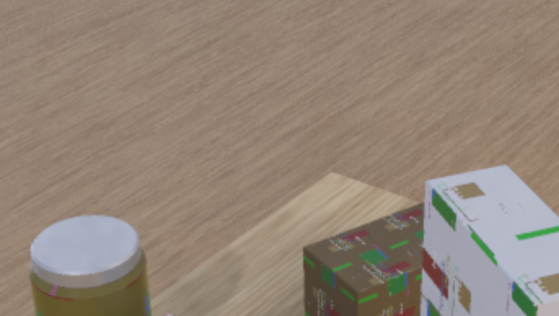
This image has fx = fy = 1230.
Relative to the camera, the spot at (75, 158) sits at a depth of 292.3 centimetres.
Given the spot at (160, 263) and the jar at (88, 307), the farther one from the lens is the spot at (160, 263).
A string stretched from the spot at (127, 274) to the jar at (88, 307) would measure 3.6 centimetres.
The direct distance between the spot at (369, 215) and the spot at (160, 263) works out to 140.6 centimetres.
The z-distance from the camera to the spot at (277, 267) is 110.1 centimetres.
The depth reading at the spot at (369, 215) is 117.3 centimetres.
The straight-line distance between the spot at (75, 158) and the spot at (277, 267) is 188.5 centimetres.
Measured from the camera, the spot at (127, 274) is 89.3 centimetres away.
